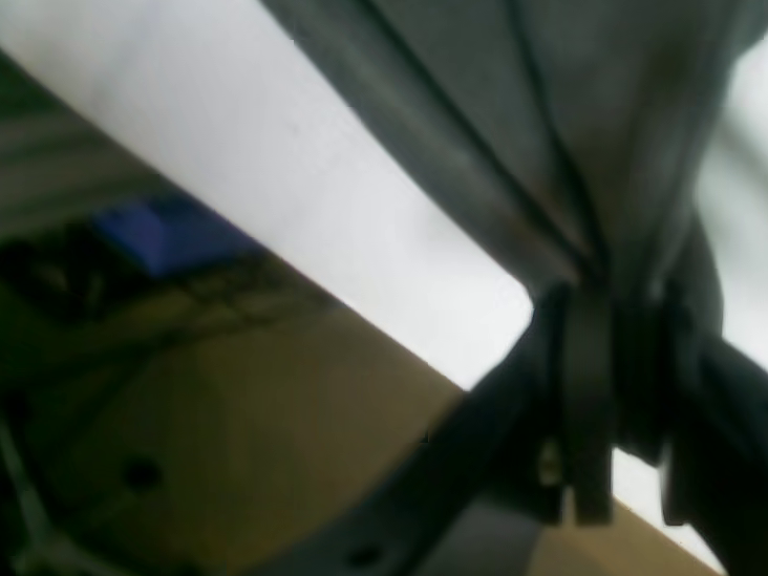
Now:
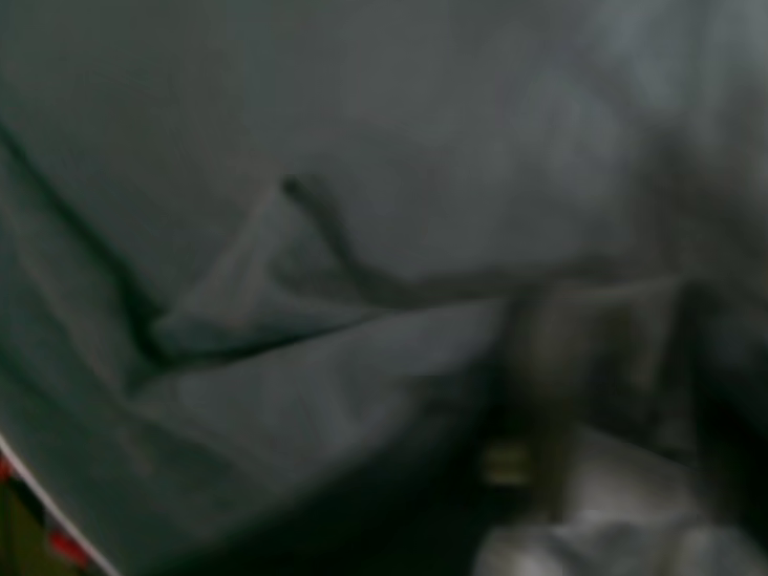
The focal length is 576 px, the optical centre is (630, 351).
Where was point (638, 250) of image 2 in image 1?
out of view
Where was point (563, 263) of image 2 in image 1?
out of view
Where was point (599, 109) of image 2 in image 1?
out of view
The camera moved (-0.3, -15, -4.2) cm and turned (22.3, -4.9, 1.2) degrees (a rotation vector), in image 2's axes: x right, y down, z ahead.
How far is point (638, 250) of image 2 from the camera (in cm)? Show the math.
Match in image 1: out of view, so can't triangulate
Depth ≈ 11.5 cm
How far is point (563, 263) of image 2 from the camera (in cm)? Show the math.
Match in image 1: out of view, so can't triangulate
Depth ≈ 11.8 cm
